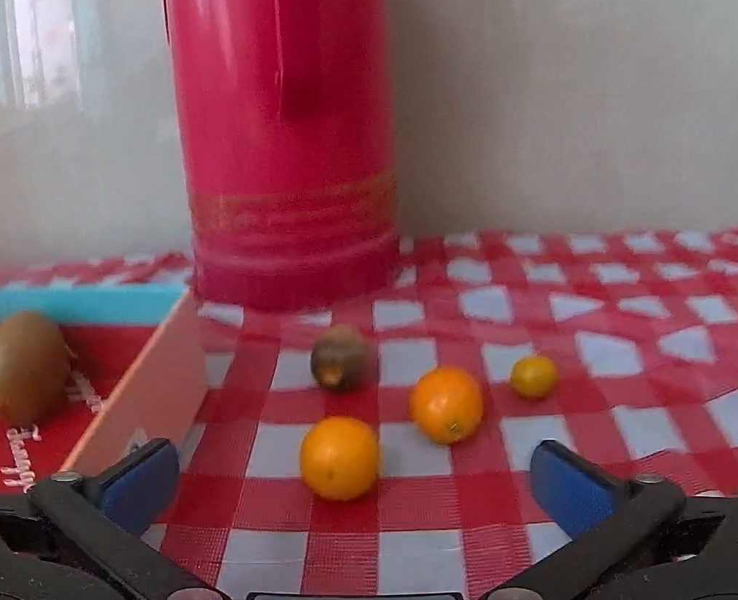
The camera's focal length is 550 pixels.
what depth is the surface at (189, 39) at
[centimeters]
28.3 cm
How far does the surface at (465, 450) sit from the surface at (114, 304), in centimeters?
18.2 cm
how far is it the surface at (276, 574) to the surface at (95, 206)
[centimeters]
41.9 cm
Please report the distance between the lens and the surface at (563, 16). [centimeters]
39.6 cm
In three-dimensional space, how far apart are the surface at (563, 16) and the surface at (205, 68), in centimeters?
30.0 cm
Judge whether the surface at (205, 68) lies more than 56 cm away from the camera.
nope
